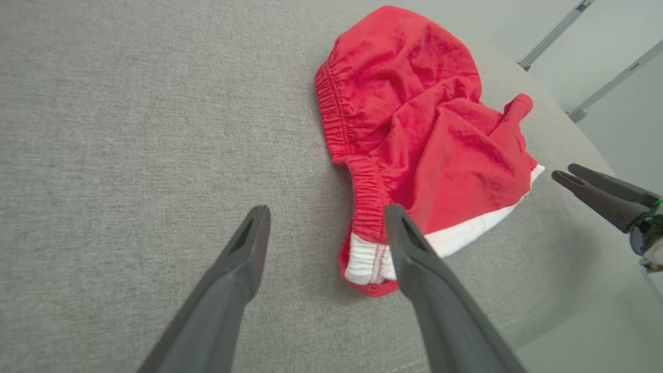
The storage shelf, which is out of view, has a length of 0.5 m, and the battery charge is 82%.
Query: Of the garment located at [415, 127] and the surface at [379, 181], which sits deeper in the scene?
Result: the garment located at [415, 127]
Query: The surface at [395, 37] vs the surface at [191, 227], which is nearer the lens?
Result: the surface at [191, 227]
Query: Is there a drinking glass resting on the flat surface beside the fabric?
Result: No, there is no drinking glass on the surface.
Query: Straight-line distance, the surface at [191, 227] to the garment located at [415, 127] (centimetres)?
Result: 17.2 cm
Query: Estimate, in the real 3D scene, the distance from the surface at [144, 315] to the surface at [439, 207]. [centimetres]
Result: 18.3 cm
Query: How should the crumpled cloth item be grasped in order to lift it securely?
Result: It should be pinched firmly at a gathered fold or an edge and lifted slowly so that the fabric does not slip.
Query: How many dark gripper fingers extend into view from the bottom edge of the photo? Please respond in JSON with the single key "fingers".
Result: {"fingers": 2}
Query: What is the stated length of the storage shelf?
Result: The stated length of the storage shelf is 0.5 m.
